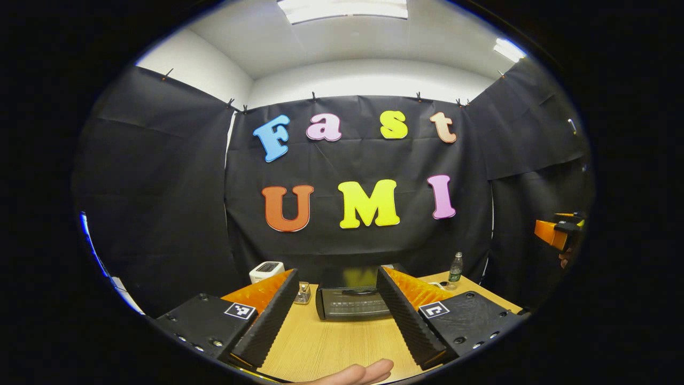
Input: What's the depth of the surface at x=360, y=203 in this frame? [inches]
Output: 34.7in
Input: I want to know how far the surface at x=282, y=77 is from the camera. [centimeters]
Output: 126.5cm
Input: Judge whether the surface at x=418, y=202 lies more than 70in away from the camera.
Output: No
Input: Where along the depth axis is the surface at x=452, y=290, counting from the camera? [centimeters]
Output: 49.4cm
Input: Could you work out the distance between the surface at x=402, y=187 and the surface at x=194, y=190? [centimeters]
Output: 124.3cm
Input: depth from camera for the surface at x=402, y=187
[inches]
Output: 35.0in
